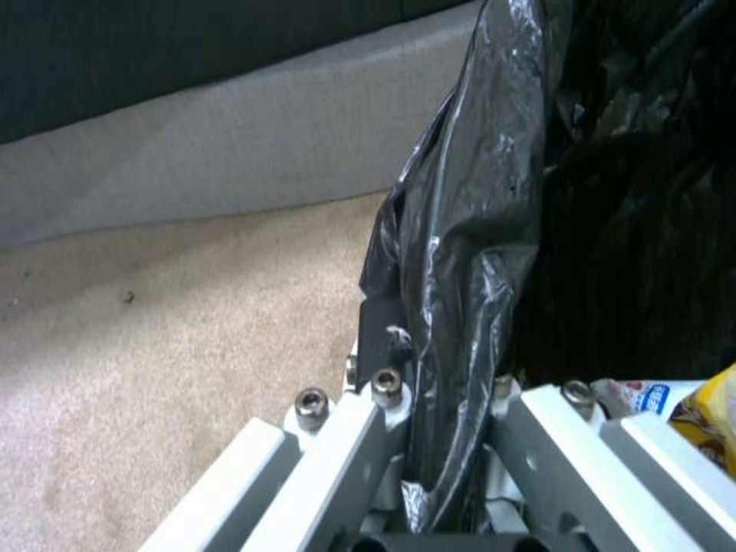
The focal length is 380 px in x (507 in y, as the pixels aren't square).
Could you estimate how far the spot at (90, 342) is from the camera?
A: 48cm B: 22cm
A
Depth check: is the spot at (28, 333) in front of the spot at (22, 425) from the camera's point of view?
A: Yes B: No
B
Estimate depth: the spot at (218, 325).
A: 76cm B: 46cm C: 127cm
B
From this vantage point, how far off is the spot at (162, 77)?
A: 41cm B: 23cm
A
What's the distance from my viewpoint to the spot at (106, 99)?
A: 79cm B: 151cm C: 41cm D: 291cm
C
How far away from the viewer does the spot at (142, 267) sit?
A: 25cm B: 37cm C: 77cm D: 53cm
D
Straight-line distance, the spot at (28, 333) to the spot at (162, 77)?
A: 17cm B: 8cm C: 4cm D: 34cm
D
